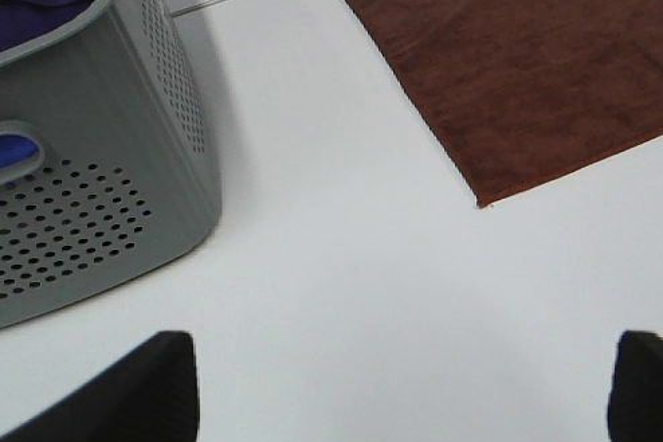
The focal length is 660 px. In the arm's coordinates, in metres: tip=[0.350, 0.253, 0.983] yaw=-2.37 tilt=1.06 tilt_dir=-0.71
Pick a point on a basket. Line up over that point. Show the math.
Basket: at (114, 196)
Where the gripper would land: below the picture
Offset right in the picture ≈ -0.199 m
Offset up in the picture ≈ 0.207 m
Picture right, in the arm's axes = (cos(yaw), sin(yaw)) = (cos(-2.37), sin(-2.37)) = (-0.717, -0.697)
Picture up, in the arm's axes = (-sin(yaw), cos(yaw)) = (0.697, -0.717)
Move = offset right × picture right + offset up × picture up = -0.199 × (-0.717, -0.697) + 0.207 × (0.697, -0.717) = (0.287, -0.010) m
Goal = tip + move = (0.350, 0.253) + (0.287, -0.010) = (0.637, 0.243) m
Distance to move = √(0.287² + (-0.010)²) = 0.287 m
Lined up before moving (within 0.02 m)? 0.287 ≥ 0.02, so no
